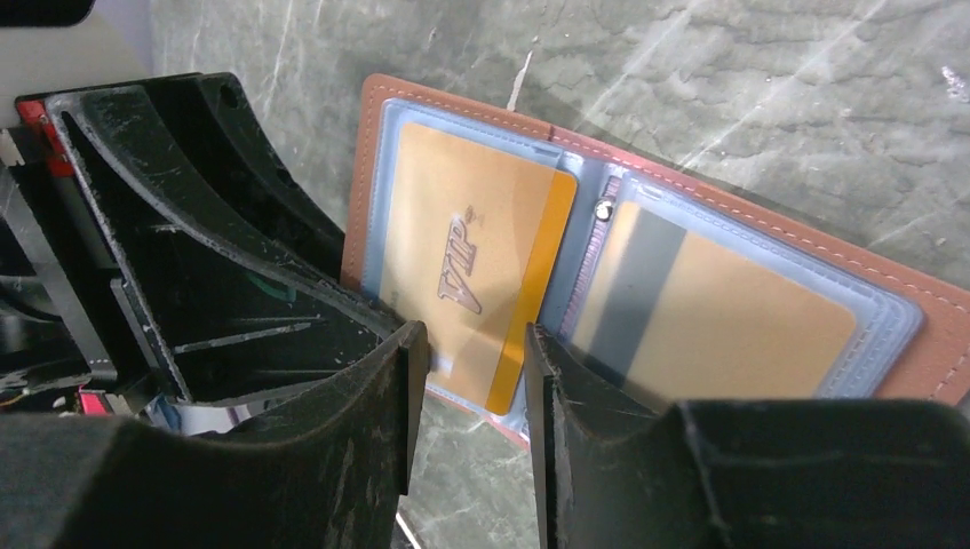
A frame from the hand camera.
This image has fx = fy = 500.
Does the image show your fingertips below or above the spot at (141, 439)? above
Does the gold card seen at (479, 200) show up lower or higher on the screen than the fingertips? higher
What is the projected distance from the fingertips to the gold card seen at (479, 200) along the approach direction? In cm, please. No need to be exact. 3
